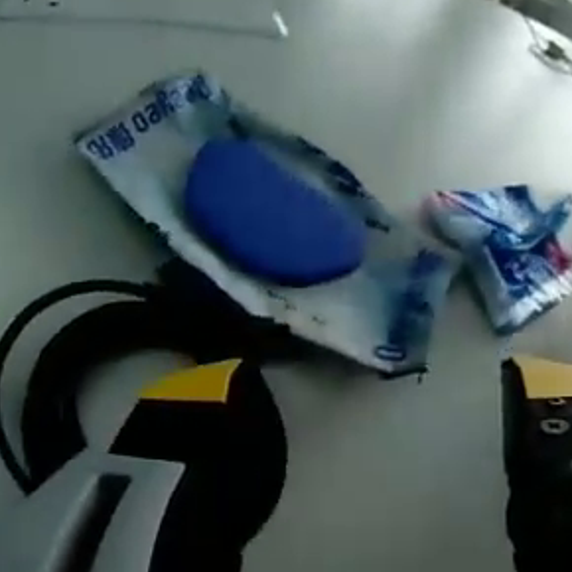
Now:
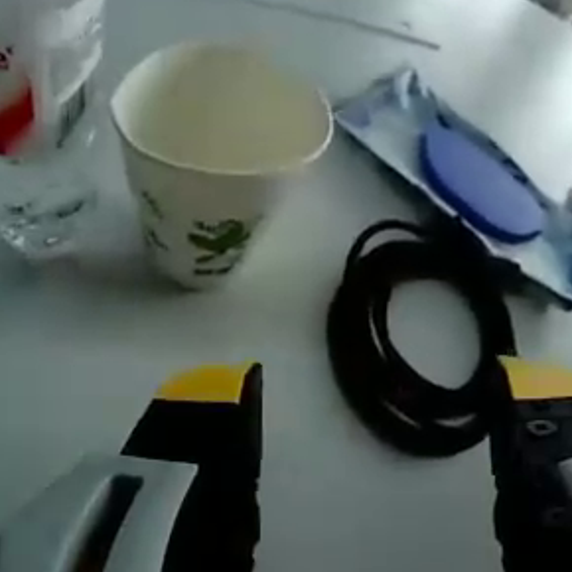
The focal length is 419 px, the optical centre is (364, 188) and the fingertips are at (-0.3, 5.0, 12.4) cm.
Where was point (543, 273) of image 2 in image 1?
[345, 329]
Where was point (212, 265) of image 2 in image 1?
out of view
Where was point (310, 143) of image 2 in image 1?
out of view
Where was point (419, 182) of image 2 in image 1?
[161, 219]
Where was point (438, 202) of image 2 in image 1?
[184, 244]
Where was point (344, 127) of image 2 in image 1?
[87, 158]
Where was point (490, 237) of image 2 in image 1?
[262, 284]
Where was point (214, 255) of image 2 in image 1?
out of view
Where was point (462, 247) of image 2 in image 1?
[203, 308]
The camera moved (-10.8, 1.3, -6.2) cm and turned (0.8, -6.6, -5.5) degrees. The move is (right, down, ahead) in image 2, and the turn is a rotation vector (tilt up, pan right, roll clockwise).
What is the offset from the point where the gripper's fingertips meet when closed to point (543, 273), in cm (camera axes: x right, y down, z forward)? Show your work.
In image 1: (345, 329)
Lens distortion: too large to triangulate
Estimated depth ≈ 24.0 cm
Right of the camera ≈ 11.1 cm
Down from the camera ≈ 5.3 cm
Offset = (right, down, depth) - fingertips = (11.1, 5.3, 24.0) - (-0.3, 5.0, 12.4) = (11.4, 0.3, 11.6) cm
If I closed now, would that point be between the fingertips? no
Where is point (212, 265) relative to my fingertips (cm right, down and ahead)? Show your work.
In image 1: out of view, so can't triangulate
Estimated depth ≈ 14.8 cm
Right of the camera ≈ -5.7 cm
Down from the camera ≈ 2.9 cm
Offset = (right, down, depth) - fingertips = (-5.7, 2.9, 14.8) - (-0.3, 5.0, 12.4) = (-5.4, -2.1, 2.4) cm
If I closed now, would that point be between the fingertips? no
